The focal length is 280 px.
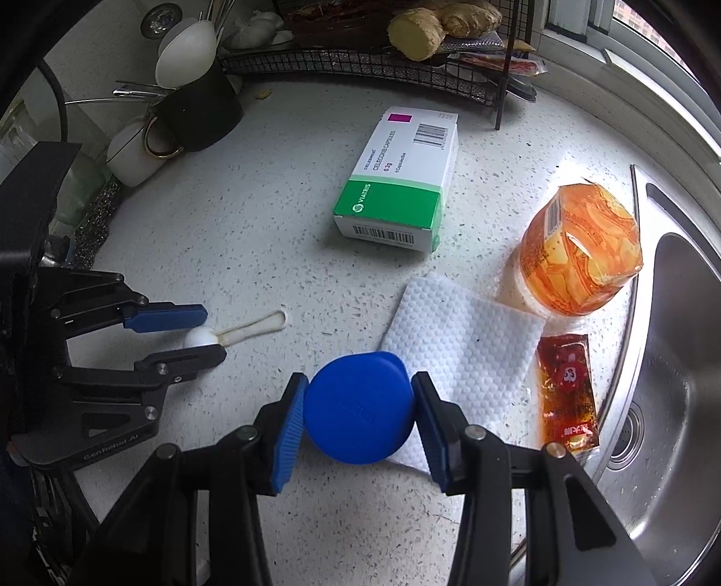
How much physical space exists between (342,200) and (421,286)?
65 millimetres

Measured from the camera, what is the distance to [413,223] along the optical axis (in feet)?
0.448

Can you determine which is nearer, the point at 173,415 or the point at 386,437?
the point at 386,437

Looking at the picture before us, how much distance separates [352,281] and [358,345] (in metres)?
0.037

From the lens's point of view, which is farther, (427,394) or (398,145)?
(398,145)

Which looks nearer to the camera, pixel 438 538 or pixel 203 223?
pixel 438 538

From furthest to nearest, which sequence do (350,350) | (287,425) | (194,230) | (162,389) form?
(194,230) → (350,350) → (162,389) → (287,425)

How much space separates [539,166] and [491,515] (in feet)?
0.752

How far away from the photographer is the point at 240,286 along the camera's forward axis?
0.564 feet

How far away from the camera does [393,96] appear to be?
0.746 feet

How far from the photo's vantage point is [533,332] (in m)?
0.108

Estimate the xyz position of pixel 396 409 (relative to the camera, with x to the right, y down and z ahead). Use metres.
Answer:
(0.013, 0.041, 0.093)

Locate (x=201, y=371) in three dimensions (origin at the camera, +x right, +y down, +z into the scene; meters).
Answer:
(-0.103, 0.049, 0.155)

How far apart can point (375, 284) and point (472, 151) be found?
134 mm

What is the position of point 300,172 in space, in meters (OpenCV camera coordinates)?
(-0.047, -0.095, 0.202)

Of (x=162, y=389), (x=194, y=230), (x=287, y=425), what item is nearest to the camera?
(x=287, y=425)

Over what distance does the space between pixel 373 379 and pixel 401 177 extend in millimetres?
111

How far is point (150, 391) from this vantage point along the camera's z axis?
0.097 m

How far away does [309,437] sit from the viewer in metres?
0.130

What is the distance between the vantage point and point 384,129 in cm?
17.0

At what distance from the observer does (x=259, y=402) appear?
0.465ft

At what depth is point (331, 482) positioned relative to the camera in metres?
0.120

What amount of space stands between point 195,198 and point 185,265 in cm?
7.5
